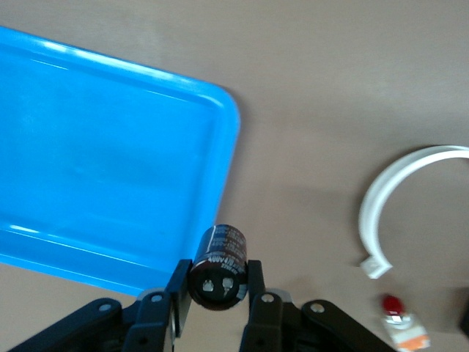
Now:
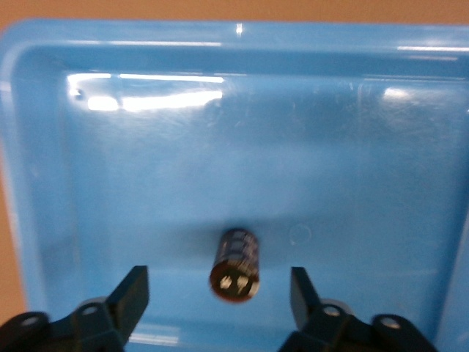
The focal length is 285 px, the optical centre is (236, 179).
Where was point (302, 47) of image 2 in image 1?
[87, 65]
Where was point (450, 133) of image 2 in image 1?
[191, 133]
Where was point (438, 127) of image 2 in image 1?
[185, 128]
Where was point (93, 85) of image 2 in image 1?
out of view
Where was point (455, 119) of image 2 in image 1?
[194, 125]
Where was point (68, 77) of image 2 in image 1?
out of view
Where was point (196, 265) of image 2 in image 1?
[38, 185]
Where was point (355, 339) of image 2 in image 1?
on the gripper
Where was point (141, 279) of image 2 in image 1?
on the gripper
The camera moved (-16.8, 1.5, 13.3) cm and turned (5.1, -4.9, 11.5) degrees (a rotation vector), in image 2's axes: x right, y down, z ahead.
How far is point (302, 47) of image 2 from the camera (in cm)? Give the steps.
In image 1: (87, 65)
Lens distortion: small
Corrected for the turn = (87, 65) rotated by (-5.1, 4.9, -11.5) degrees = (104, 124)
Disparity in x = 104 - 302 = -198 px
Pixels from centre = 104 - 236 = -132 px
Depth = (focal length * move right - pixels from centre * move ahead) / disparity = (285 * (-16.8) - (-132) * 13.3) / (-198) = (-4788 - (-1755.6)) / (-198) = -3032.4 / (-198) = 15.3 cm
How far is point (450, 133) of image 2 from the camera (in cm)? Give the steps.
In image 1: (191, 133)
Lens distortion: small
Corrected for the turn = (191, 133) rotated by (-5.1, 4.9, -11.5) degrees = (210, 166)
Disparity in x = 210 - 450 = -240 px
Pixels from centre = 210 - 236 = -26 px
Depth = (focal length * move right - pixels from centre * move ahead) / disparity = (285 * (-16.8) - (-26) * 13.3) / (-240) = (-4788 - (-345.8)) / (-240) = -4442.2 / (-240) = 18.5 cm
